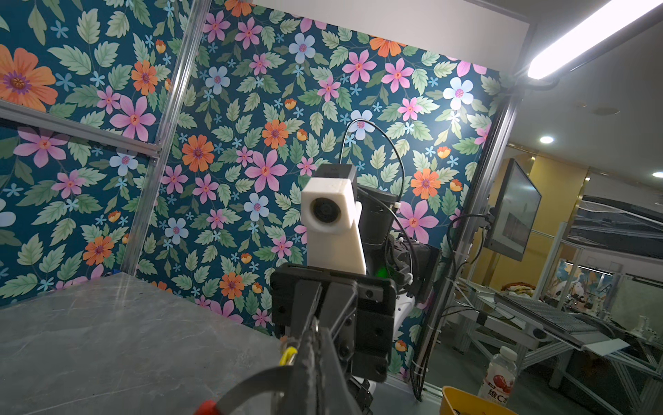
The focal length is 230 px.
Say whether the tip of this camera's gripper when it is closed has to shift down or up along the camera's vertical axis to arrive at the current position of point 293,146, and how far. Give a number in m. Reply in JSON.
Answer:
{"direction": "up", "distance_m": 0.244}

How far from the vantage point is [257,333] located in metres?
0.700

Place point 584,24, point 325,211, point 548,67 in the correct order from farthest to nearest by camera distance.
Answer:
point 548,67
point 584,24
point 325,211

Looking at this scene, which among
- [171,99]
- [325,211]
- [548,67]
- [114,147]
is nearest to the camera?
[325,211]

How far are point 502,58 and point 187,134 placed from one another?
3.545ft

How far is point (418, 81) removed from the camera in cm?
70.1

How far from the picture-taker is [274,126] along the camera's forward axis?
761mm

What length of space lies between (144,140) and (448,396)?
3.769 ft

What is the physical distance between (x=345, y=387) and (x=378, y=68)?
812mm

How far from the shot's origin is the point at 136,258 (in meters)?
0.815

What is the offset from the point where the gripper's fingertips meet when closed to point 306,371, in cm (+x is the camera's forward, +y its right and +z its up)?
(-2.3, -0.3, 0.5)

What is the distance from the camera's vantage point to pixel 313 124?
2.444 feet

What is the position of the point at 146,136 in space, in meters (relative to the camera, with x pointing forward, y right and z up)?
(0.741, -0.550, 0.219)

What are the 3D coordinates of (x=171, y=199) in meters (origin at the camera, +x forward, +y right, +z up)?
(0.810, -0.511, 0.035)

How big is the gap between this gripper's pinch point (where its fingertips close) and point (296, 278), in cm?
9.9

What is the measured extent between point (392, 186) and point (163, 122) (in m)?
0.776

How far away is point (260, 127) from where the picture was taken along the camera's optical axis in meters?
0.767

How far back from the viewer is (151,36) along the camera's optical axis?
2.148ft

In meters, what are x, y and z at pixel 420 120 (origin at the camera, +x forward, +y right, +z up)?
(0.705, 0.313, 0.256)

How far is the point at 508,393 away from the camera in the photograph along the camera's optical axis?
669mm

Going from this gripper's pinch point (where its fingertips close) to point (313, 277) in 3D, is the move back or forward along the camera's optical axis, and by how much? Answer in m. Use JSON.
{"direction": "forward", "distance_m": 0.096}

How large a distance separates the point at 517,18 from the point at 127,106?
1237 millimetres

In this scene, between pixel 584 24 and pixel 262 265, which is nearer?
pixel 584 24

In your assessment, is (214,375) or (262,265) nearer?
(214,375)

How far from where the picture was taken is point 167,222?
0.813 meters

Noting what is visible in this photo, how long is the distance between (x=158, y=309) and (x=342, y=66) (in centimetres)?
86.5
